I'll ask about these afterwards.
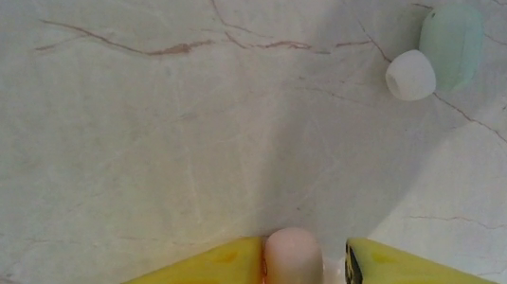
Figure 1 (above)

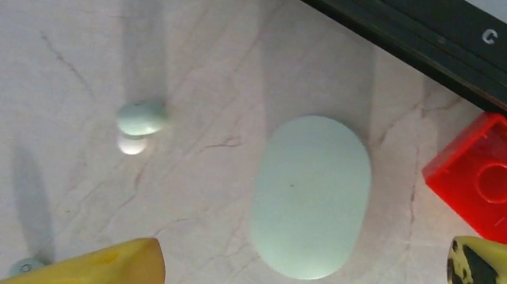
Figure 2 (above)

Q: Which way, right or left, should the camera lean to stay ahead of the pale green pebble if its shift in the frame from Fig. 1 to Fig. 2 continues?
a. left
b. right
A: a. left
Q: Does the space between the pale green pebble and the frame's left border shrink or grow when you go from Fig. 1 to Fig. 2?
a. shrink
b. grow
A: a. shrink
